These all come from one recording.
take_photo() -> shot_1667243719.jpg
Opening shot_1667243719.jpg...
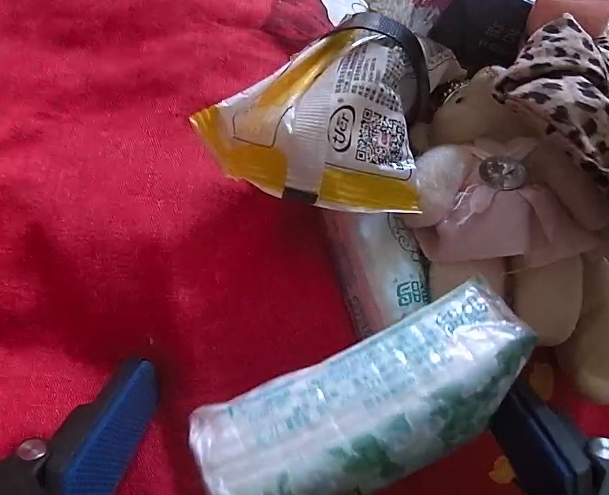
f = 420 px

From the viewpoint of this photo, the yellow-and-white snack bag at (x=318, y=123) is 11 cm away.
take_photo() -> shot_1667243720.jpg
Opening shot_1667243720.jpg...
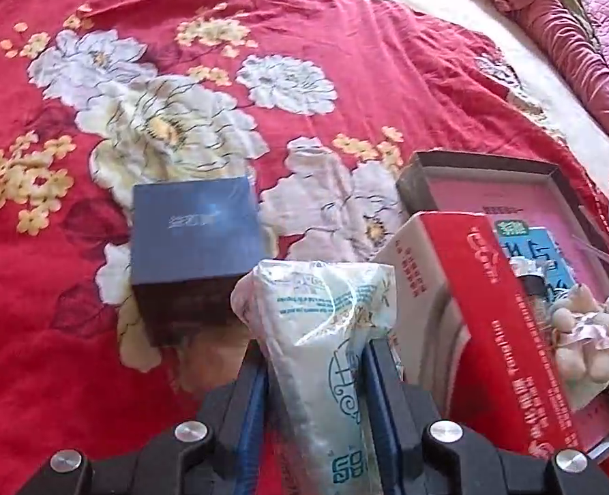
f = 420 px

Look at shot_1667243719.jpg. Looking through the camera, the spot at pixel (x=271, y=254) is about 13 cm away.
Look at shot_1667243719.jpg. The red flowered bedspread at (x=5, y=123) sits 11 cm from the camera.
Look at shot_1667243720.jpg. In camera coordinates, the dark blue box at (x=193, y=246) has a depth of 22 cm.
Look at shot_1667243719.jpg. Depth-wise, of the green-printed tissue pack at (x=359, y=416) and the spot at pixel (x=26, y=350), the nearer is the green-printed tissue pack at (x=359, y=416).
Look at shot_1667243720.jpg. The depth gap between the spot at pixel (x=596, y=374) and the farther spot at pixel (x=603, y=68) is 47 cm.
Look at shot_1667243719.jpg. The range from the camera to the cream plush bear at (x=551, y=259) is 11 cm.
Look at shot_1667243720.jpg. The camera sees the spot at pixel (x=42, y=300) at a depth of 23 cm.
